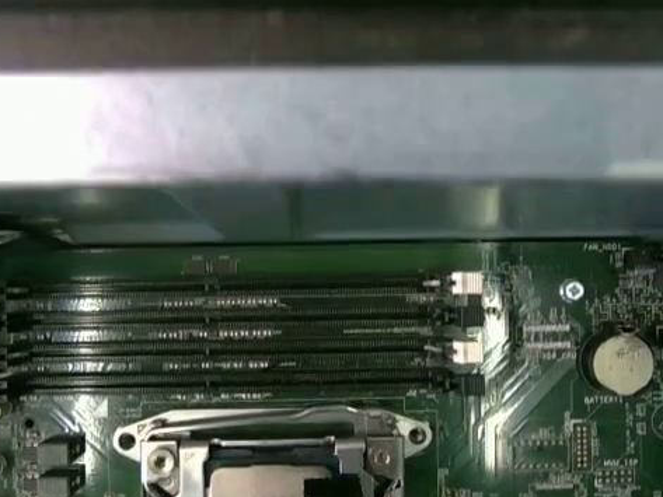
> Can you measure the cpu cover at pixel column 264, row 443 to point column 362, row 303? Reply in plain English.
The distance is about 5.4 cm.
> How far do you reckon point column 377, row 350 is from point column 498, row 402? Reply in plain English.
It's about 4.4 cm.
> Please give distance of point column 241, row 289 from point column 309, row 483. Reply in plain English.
They're about 6.4 cm apart.
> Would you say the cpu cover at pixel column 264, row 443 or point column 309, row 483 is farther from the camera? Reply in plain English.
Probably the cpu cover at pixel column 264, row 443.
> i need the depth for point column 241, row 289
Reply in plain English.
I'd estimate 17.7 cm.
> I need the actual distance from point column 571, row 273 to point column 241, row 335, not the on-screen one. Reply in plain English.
The distance is about 11.0 cm.
